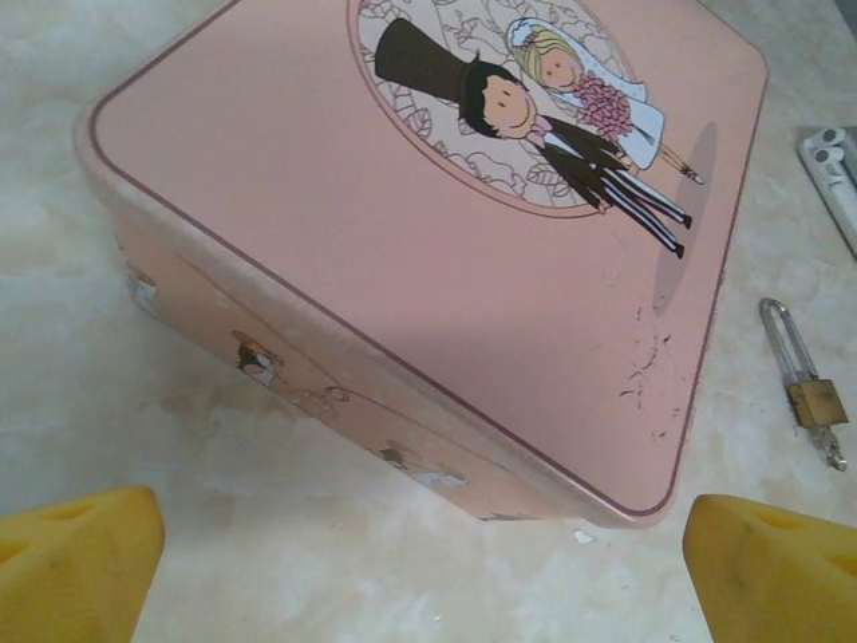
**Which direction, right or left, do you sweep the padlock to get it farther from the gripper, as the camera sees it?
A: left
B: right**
B

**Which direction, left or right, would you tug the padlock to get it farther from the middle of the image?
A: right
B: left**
A

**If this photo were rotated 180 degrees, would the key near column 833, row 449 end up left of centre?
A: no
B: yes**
B

